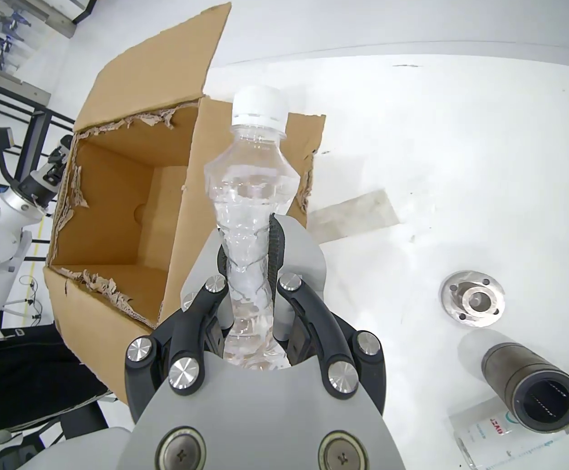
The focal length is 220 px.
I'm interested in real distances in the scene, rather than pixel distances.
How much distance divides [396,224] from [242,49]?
1.615 m

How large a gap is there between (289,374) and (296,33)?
5.221 ft

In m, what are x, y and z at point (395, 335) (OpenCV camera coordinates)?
(0.127, 0.117, 0.259)

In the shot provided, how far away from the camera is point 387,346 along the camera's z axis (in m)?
0.261

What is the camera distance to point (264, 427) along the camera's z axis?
1.99 inches

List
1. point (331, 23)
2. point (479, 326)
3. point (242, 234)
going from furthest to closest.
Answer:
point (331, 23) > point (479, 326) > point (242, 234)

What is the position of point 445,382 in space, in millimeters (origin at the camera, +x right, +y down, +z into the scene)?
(172, 158, 235)

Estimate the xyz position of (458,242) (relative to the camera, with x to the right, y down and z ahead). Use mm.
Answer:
(190, 9, 243)

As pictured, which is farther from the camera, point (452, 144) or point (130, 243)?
point (130, 243)

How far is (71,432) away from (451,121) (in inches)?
65.84

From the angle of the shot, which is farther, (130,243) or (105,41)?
(105,41)

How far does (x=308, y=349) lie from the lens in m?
0.075

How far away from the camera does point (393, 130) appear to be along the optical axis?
281 millimetres

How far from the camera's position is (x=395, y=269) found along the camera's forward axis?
0.871ft

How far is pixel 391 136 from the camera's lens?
281 mm

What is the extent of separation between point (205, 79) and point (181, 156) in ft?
0.643

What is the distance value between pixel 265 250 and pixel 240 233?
1.6cm

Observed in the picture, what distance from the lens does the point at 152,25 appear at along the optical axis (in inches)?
71.58

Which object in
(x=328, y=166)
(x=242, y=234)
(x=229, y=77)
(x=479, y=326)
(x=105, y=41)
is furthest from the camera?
(x=105, y=41)

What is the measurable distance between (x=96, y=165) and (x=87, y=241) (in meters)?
0.140

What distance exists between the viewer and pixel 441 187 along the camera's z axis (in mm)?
254

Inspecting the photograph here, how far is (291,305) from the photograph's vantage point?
0.083m
